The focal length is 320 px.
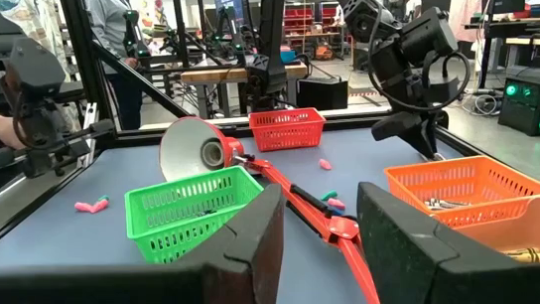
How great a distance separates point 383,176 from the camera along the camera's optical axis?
515 mm

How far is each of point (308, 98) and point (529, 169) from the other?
1887 millimetres

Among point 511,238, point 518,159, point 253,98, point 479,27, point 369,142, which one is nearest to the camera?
point 511,238

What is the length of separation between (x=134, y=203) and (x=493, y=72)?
505.8 cm

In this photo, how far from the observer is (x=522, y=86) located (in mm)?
3112

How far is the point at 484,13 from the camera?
3.33m

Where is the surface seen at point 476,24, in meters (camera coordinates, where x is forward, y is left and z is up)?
(3.416, -2.290, 1.411)

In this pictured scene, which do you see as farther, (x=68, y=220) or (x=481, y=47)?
(x=481, y=47)

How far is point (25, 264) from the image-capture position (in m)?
0.38

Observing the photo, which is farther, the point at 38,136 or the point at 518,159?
the point at 518,159

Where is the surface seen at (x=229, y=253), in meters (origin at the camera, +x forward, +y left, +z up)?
(0.063, 0.008, -0.020)

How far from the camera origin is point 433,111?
0.51m

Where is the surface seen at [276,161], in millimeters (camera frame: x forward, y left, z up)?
(609, -13, -18)

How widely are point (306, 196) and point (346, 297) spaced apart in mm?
133

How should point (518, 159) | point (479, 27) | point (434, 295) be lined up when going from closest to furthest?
point (434, 295)
point (518, 159)
point (479, 27)

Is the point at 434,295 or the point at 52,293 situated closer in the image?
the point at 52,293

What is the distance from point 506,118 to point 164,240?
13.189 feet

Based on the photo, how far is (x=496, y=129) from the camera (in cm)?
324.5

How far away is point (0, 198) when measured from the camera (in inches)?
97.82

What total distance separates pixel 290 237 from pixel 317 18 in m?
4.47

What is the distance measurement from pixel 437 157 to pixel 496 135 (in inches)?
127.05

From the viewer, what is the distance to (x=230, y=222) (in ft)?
0.25

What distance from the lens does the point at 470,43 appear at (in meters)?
4.68
